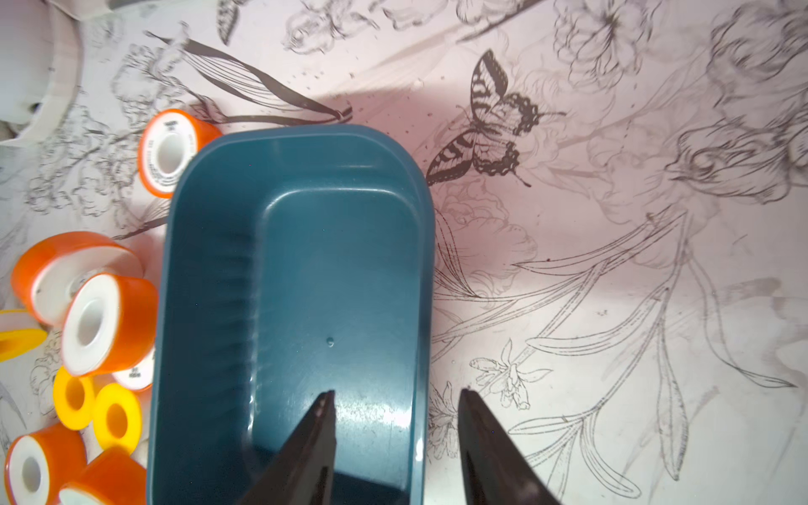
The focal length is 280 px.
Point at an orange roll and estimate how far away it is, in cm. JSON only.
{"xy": [110, 482], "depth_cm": 22.0}
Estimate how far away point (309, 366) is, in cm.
21.4
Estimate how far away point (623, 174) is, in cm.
16.6
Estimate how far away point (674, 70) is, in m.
0.161
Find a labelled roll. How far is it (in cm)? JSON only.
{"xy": [175, 137], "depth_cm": 23.8}
